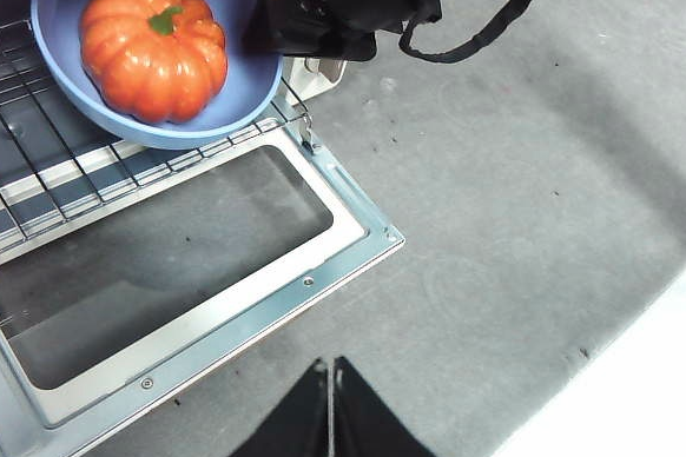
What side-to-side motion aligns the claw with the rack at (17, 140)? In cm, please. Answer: Left 22.2 centimetres
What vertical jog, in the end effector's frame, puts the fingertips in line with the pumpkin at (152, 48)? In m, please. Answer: Up 0.069 metres
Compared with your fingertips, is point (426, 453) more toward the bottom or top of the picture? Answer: Bottom
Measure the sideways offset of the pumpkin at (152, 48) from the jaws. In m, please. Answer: Left 0.102 metres
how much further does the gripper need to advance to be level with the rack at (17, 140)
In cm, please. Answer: 27.5 centimetres
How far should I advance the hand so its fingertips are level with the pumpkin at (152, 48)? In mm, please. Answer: 217 millimetres
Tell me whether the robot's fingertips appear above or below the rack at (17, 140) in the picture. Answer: Below
